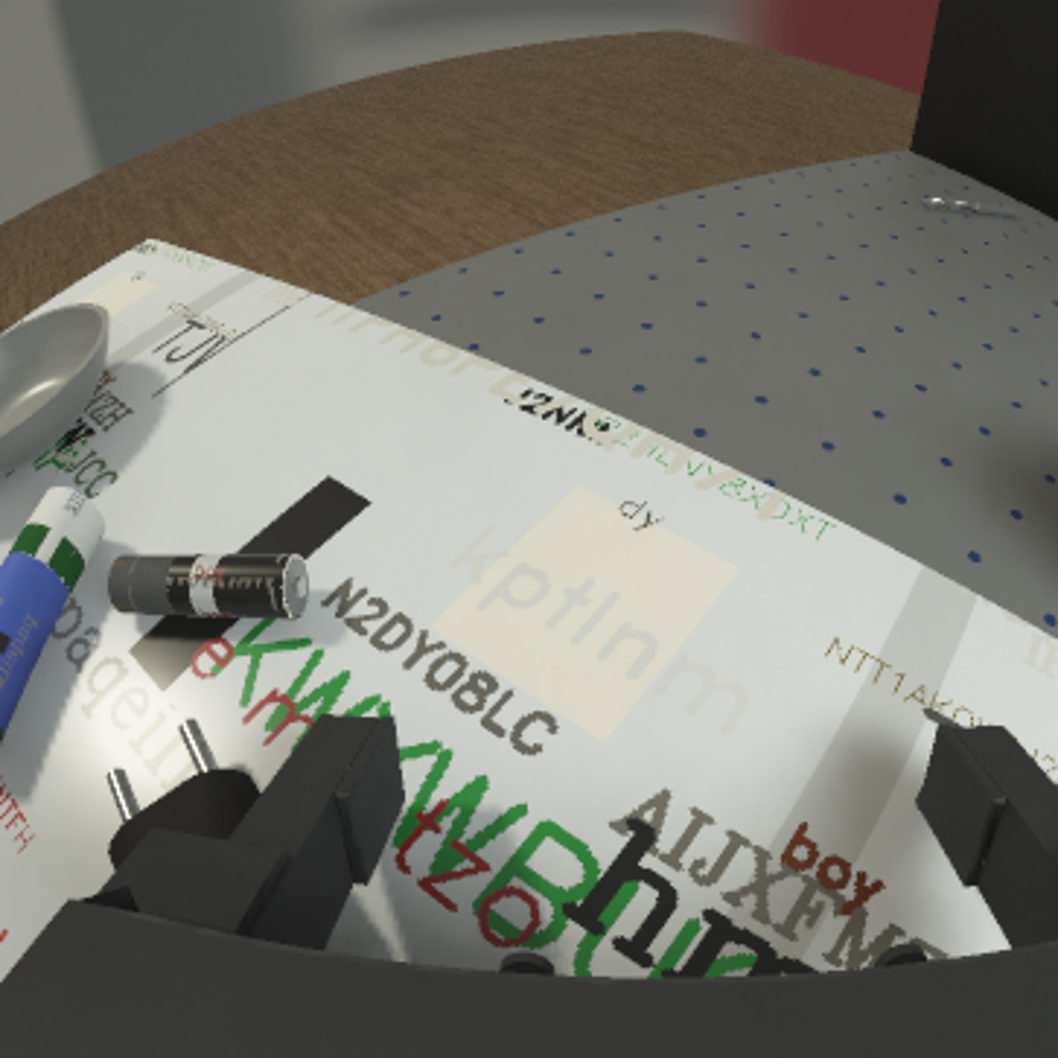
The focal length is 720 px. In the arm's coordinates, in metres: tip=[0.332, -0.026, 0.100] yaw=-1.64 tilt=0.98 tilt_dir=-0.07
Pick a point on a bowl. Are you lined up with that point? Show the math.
Bowl: at (10, 394)
Going straight down, the gripper lands at: (665, 795)
Error right in the image ≈ -0.248 m
Error up in the image ≈ 0.131 m
Image right, in the arm's axes = (cos(yaw), sin(yaw)) = (cos(-1.64), sin(-1.64)) = (-0.069, -0.998)
Image up, in the arm's axes = (-sin(yaw), cos(yaw)) = (0.998, -0.069)
Move = error right × image right + error up × image up = -0.248 × (-0.069, -0.998) + 0.131 × (0.998, -0.069) = (0.148, 0.238) m
New position = tip + move = (0.332, -0.026) + (0.148, 0.238) = (0.480, 0.212) m
Distance to move = √(0.148² + 0.238²) = 0.280 m
Lined up (within 0.02 m)? 0.280 ≥ 0.02, so no
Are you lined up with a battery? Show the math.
Battery: at (211, 584)
Going straight down, the gripper lands at: (665, 795)
Error right in the image ≈ -0.099 m
Error up in the image ≈ 0.036 m
Image right, in the arm's axes = (cos(yaw), sin(yaw)) = (cos(-1.64), sin(-1.64)) = (-0.069, -0.998)
Image up, in the arm's axes = (-sin(yaw), cos(yaw)) = (0.998, -0.069)
Move = error right × image right + error up × image up = -0.099 × (-0.069, -0.998) + 0.036 × (0.998, -0.069) = (0.043, 0.096) m
New position = tip + move = (0.332, -0.026) + (0.043, 0.096) = (0.375, 0.070) m
Distance to move = √(0.043² + 0.096²) = 0.105 m
Lined up (within 0.02 m)? 0.105 ≥ 0.02, so no
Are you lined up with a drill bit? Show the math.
Drill bit: at (974, 208)
Going straight down, the gripper lands at: (665, 795)
Error right in the image ≈ 0.178 m
Error up in the image ≈ 0.310 m
Image right, in the arm's axes = (cos(yaw), sin(yaw)) = (cos(-1.64), sin(-1.64)) = (-0.069, -0.998)
Image up, in the arm's axes = (-sin(yaw), cos(yaw)) = (0.998, -0.069)
Move = error right × image right + error up × image up = 0.178 × (-0.069, -0.998) + 0.310 × (0.998, -0.069) = (0.297, -0.199) m
New position = tip + move = (0.332, -0.026) + (0.297, -0.199) = (0.629, -0.225) m
Distance to move = √(0.297² + (-0.199)²) = 0.358 m
Lined up (within 0.02 m)? 0.358 ≥ 0.02, so no
